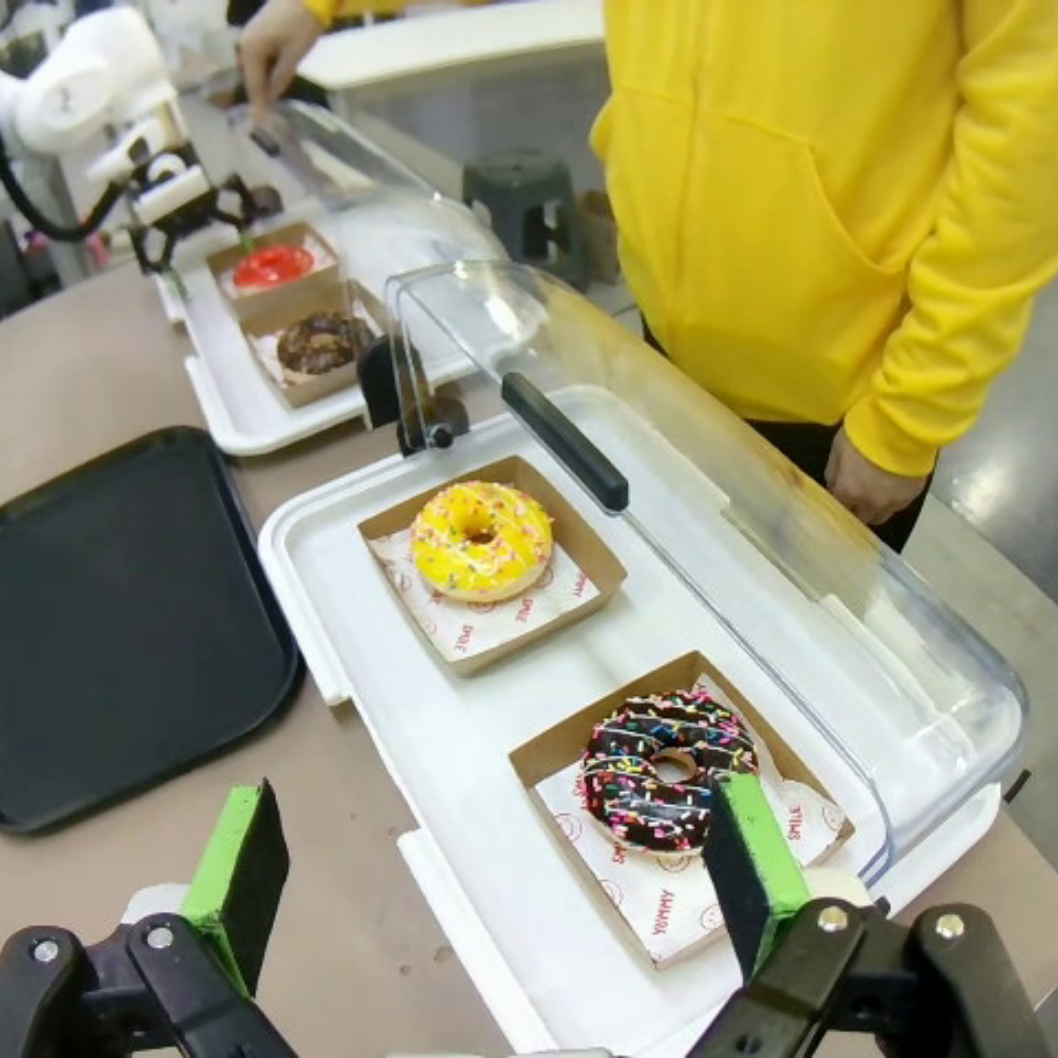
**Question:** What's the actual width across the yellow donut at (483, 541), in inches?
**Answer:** Measured across, the yellow donut at (483, 541) comes to 3.6in.

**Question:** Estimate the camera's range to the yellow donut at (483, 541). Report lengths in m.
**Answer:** Relative to the camera, the yellow donut at (483, 541) sits at a depth of 0.531m.

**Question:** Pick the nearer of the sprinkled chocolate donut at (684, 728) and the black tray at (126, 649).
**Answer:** The sprinkled chocolate donut at (684, 728) and the black tray at (126, 649) differ in depth, and the closer of them is the sprinkled chocolate donut.

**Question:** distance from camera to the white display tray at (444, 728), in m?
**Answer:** From where the picture was taken, the white display tray at (444, 728) is about 0.462m away.

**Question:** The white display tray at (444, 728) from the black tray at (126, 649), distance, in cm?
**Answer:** From the white display tray at (444, 728) to the black tray at (126, 649) it is 24.7cm.

